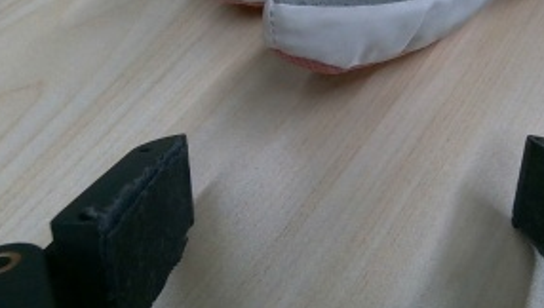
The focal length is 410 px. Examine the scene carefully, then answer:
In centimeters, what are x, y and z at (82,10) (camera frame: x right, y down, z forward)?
(-6.2, -4.8, 14.2)

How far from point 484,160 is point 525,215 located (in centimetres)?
2.1

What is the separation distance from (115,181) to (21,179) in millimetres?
57

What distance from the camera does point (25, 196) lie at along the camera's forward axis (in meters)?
0.11

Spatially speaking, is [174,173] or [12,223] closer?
[174,173]

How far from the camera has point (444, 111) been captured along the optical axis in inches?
4.45

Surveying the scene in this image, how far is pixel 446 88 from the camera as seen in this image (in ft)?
0.38

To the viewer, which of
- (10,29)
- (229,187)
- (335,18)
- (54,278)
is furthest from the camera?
(10,29)

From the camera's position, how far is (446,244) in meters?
0.10

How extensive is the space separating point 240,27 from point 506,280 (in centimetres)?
10.4

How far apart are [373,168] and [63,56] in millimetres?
101

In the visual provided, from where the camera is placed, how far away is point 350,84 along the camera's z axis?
0.393 ft

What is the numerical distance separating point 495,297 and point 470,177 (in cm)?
3.0

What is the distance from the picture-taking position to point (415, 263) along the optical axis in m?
0.10

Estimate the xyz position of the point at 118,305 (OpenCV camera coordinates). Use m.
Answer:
(-0.023, 0.023, 0.068)

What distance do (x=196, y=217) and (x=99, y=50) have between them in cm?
6.5

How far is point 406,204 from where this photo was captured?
103mm

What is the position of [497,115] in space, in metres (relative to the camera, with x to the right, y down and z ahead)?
(0.064, -0.011, 0.111)

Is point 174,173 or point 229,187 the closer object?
point 174,173

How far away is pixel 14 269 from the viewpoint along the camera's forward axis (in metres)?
0.06

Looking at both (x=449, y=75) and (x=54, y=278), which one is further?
(x=449, y=75)

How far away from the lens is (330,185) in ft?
0.35

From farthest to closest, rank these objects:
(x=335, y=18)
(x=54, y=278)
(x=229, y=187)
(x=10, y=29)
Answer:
(x=10, y=29) > (x=229, y=187) > (x=335, y=18) > (x=54, y=278)
